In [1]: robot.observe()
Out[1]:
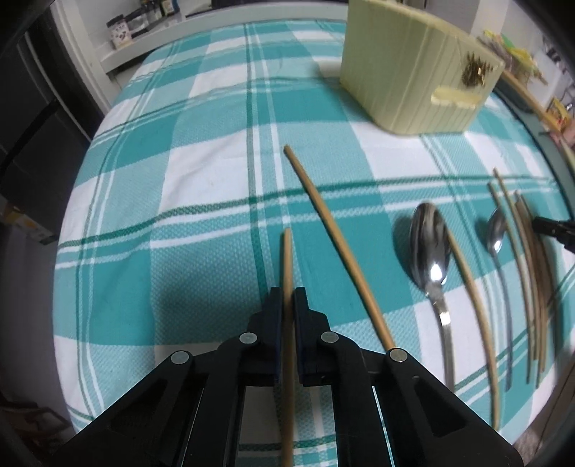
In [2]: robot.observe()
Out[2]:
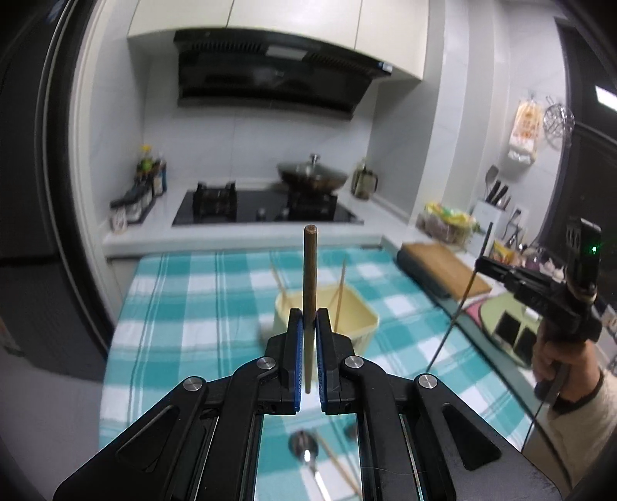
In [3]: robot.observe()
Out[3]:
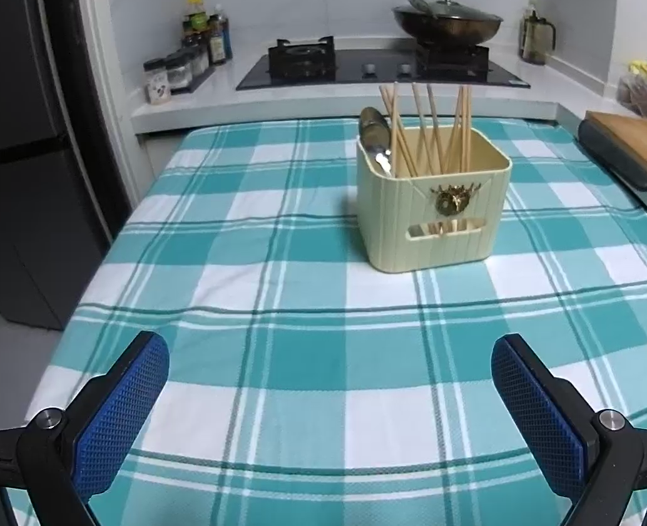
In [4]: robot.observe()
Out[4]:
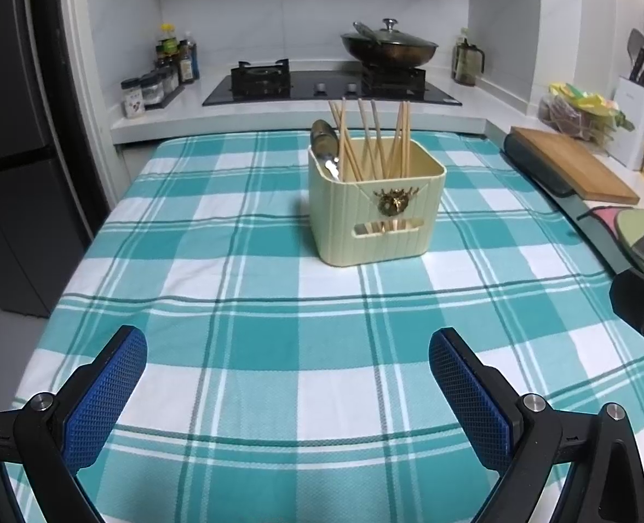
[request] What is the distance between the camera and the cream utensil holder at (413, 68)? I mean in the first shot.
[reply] Approximately 11.6 centimeters
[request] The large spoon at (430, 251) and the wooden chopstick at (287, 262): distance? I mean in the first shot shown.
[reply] Approximately 9.5 centimeters
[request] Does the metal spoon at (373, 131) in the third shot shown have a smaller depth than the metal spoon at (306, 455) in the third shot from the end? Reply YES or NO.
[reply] NO
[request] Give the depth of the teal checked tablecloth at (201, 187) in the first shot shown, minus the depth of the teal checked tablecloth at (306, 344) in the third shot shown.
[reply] -21.5 centimeters
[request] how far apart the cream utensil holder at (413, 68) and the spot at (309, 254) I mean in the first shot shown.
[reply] Approximately 17.2 centimeters
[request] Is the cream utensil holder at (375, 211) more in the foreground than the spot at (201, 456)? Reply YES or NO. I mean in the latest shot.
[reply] NO
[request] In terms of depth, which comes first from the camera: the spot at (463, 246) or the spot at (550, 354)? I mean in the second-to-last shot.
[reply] The spot at (550, 354)
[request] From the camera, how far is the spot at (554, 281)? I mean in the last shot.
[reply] Approximately 42.8 centimeters
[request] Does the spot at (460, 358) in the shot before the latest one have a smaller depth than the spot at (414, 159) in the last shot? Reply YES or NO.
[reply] YES
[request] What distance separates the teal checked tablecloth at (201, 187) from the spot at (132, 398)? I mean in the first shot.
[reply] Approximately 15.4 centimeters
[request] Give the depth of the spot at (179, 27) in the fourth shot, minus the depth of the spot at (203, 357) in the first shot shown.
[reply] 94.6 centimeters
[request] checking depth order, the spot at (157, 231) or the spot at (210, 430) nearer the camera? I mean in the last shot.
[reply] The spot at (210, 430)
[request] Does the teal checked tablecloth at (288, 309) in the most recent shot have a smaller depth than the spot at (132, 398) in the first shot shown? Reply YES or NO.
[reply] NO
